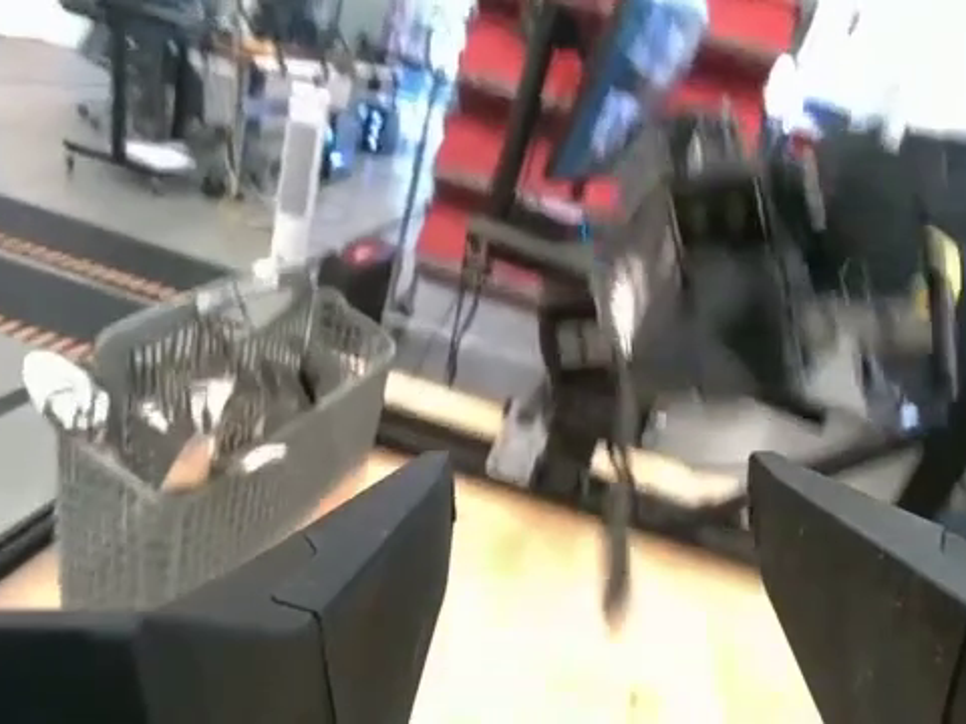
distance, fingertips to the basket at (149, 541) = 40 centimetres
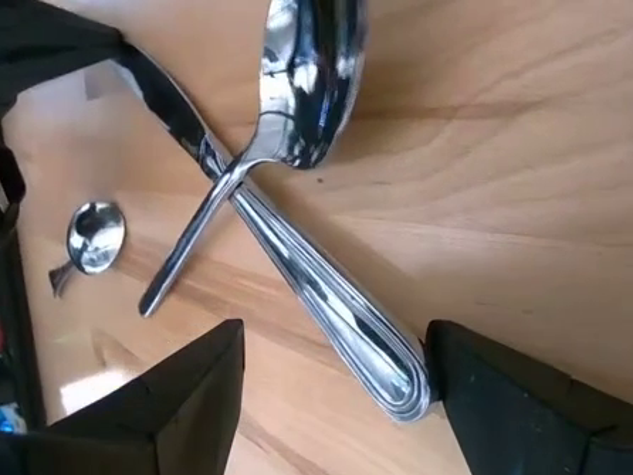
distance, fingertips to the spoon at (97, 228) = 16 centimetres
